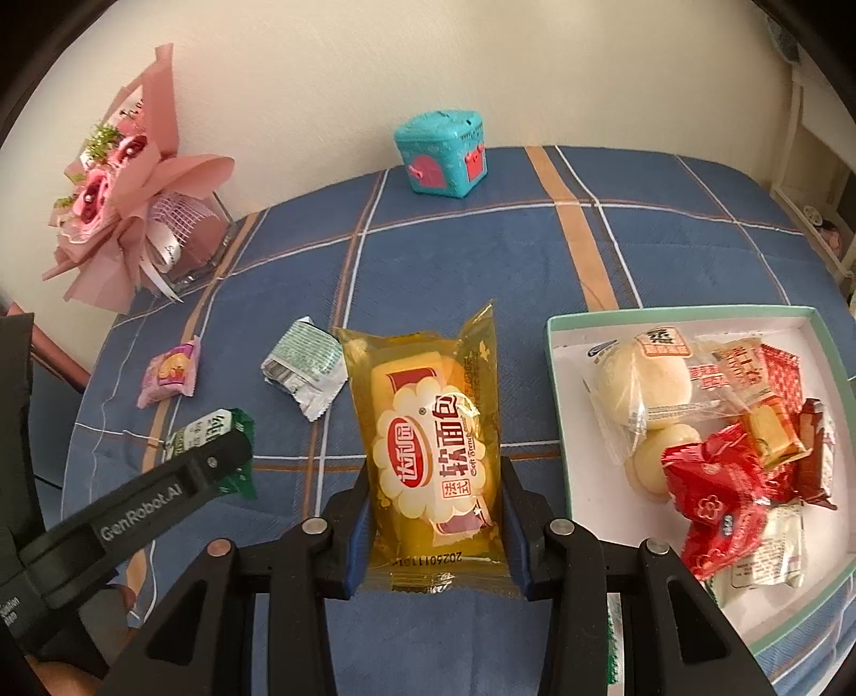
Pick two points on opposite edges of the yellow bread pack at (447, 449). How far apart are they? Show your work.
True size ≈ 4.0 cm
Edge pixels: (368, 460), (498, 443)
Size in pixels = √((498 - 368)² + (460 - 443)²) = 131 px
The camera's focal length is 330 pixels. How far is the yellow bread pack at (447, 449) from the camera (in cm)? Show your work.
Depth = focal length · true size / size in pixels = 330 · 4.0 / 131 = 10.1 cm
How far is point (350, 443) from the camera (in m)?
0.212
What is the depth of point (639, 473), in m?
0.155
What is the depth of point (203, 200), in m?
0.324
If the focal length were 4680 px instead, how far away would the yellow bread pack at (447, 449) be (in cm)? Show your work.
Depth = focal length · true size / size in pixels = 4680 · 4.0 / 131 = 142.9 cm
